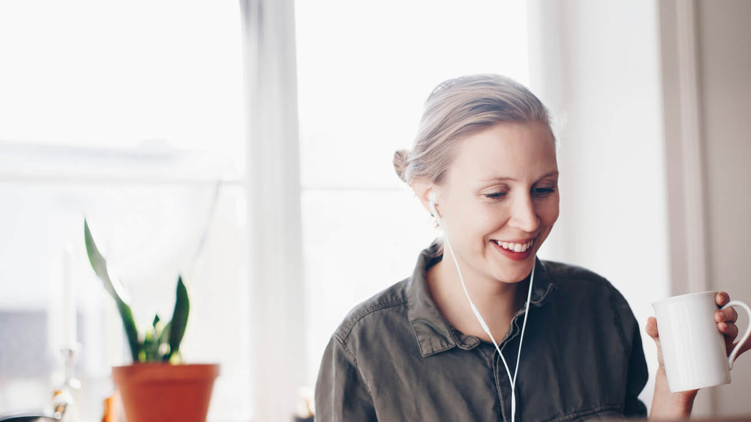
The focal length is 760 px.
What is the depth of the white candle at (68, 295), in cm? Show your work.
Opposite edges: (69, 253), (69, 350)
Physical span ≈ 22.1 cm
Span in the image = 350 - 253 = 97 px
Distance = focal length * physical span / span in the image = 760 * 22.1 / 97 = 173.2 cm
